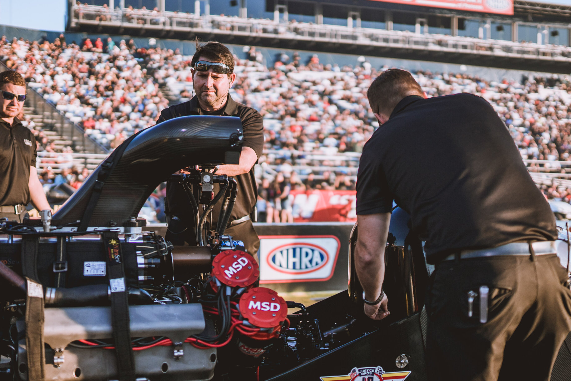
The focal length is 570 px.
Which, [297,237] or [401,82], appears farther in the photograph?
[297,237]

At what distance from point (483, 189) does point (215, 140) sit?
966mm

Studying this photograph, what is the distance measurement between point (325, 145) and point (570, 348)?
1493 cm

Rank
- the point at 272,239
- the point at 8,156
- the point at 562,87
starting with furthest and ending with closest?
the point at 562,87, the point at 272,239, the point at 8,156

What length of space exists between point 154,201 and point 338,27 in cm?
1687

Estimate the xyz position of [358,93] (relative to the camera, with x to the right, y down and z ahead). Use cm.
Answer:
(258, -343, 1998)

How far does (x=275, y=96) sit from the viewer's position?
1883cm

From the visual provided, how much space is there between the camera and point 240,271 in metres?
1.99

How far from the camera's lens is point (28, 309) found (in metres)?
1.67

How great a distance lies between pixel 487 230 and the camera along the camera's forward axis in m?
1.75

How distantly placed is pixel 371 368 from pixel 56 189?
10.4 m

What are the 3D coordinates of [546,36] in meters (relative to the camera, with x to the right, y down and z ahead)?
(14.00, -8.26, 29.76)

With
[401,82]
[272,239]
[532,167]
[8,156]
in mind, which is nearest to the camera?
[401,82]

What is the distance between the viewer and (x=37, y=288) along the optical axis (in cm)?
173

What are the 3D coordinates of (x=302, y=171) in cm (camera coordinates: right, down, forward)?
(45, -51, 1510)

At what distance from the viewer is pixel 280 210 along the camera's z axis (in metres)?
12.9

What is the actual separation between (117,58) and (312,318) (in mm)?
17682

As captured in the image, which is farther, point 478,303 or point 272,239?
point 272,239

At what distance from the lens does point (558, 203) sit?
36.2ft

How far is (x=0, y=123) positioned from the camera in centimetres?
370

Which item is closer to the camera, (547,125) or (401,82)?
(401,82)

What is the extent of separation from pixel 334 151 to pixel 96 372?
50.0 feet

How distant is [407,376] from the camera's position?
2.13 metres
